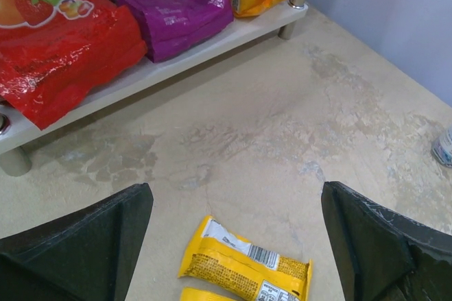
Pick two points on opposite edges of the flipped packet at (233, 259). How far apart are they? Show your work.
Real size ≈ 12.3 cm
Edge pixels: (188, 244), (309, 286)
Size in the image = √((309 - 188)² + (286 - 244)²) = 128 px
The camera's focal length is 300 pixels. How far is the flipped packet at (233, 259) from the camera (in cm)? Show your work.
Distance = focal length · real size / size in the image = 300 · 12.3 / 128 = 28.8 cm
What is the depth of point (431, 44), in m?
0.562
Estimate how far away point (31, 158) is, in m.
0.310
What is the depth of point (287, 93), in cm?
46.6
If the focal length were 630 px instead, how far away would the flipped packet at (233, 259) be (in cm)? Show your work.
Distance = focal length · real size / size in the image = 630 · 12.3 / 128 = 60.5 cm
